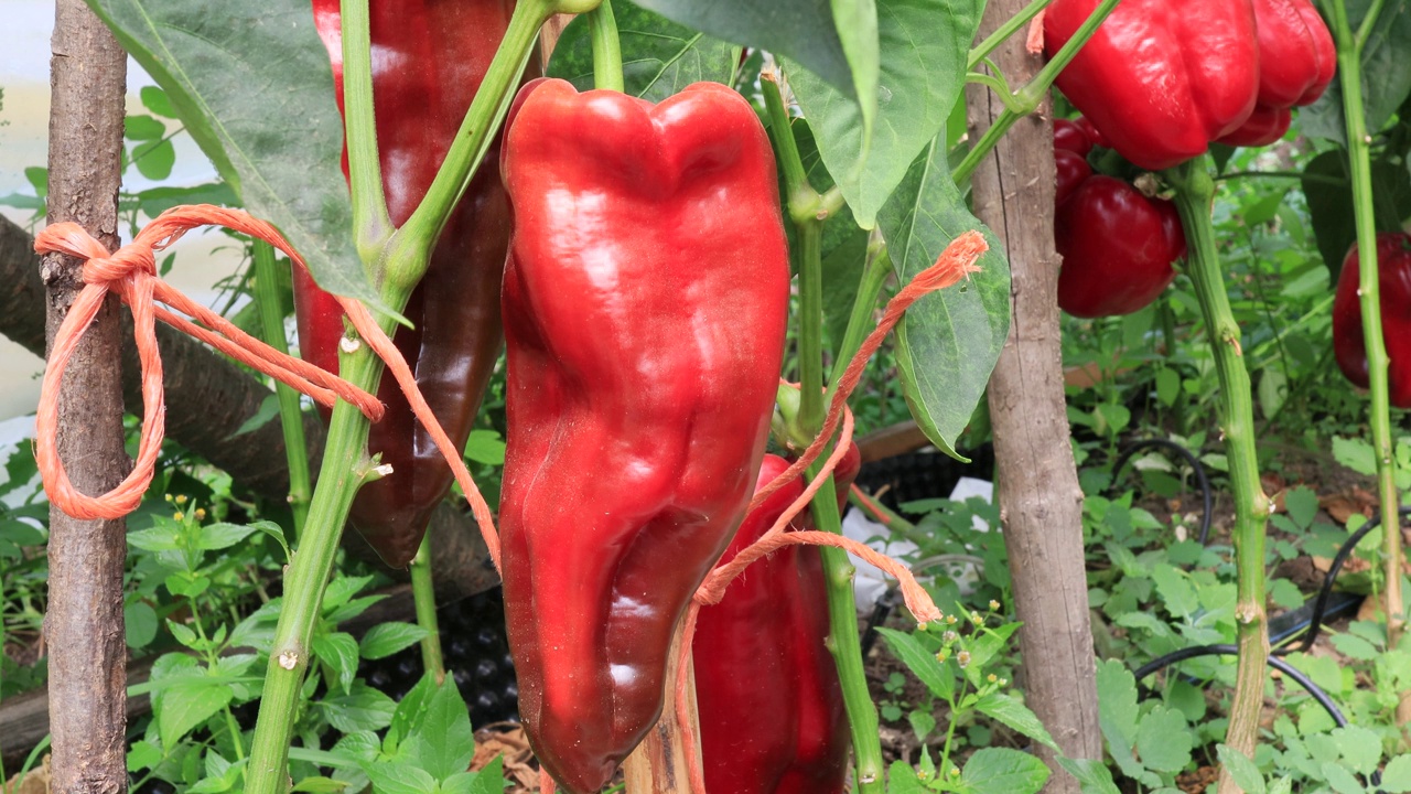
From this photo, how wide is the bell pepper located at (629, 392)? 6.0 cm
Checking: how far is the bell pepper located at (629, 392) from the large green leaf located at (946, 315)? 11.3 cm
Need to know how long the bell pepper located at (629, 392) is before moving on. 16.1 cm
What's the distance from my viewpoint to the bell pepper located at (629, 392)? 38.7 cm
